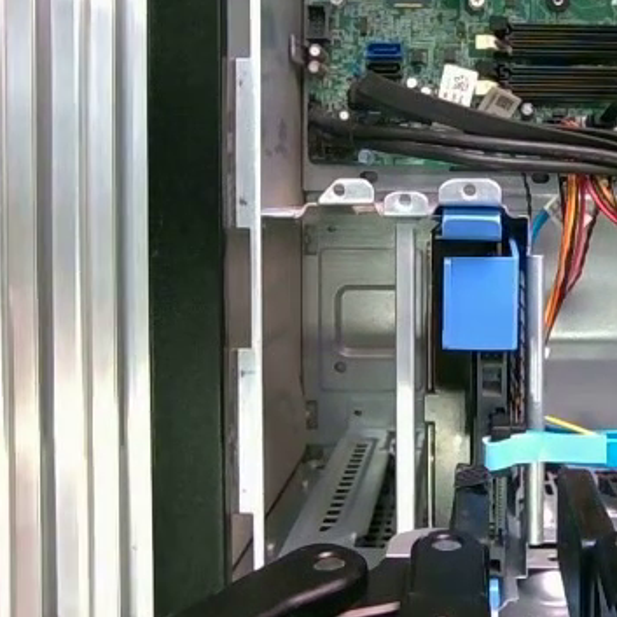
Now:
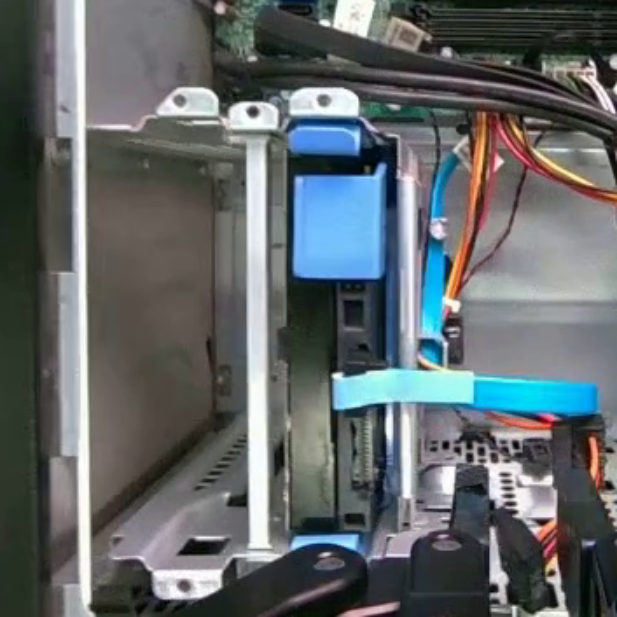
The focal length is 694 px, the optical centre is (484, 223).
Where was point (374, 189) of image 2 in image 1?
[513, 269]
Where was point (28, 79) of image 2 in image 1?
[217, 179]
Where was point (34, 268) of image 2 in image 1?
[220, 345]
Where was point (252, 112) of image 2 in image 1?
[404, 200]
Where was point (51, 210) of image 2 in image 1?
[233, 294]
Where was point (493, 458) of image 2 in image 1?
hidden
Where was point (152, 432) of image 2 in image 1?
[271, 473]
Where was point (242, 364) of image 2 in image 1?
[328, 399]
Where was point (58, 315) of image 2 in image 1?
[238, 387]
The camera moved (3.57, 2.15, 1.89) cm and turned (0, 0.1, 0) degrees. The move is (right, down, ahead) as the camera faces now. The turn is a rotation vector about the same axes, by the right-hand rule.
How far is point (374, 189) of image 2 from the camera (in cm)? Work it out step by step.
Match in image 1: (513, 269)
Lens distortion: small
Corrected for the turn = (513, 269) rotated by (0, -0.1, 0) degrees = (512, 269)
Parallax in x = 512 - 374 = 138 px
Pixels from centre = 512 - 484 = 28 px
Depth = (focal length * move right - pixels from centre * move ahead) / parallax = (694 * 3.57 - 28 * 1.89) / 138 = (2477.58 - 52.92) / 138 = 2424.66 / 138 = 17.6 cm
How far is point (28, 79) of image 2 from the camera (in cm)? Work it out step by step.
Match in image 1: (217, 179)
Lens distortion: too large to triangulate
Depth: about 15.5 cm
